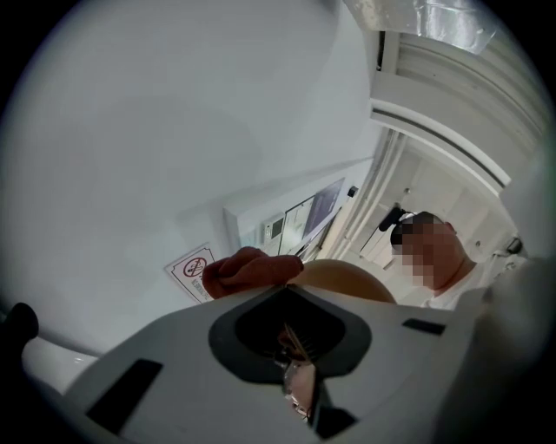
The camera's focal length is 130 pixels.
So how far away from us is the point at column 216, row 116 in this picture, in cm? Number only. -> 16.9
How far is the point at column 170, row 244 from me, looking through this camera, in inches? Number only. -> 8.3
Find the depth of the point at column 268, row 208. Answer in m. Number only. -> 0.339
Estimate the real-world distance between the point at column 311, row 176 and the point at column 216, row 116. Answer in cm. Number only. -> 40.5
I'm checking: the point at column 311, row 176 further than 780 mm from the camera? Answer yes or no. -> no
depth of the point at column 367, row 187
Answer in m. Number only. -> 2.757
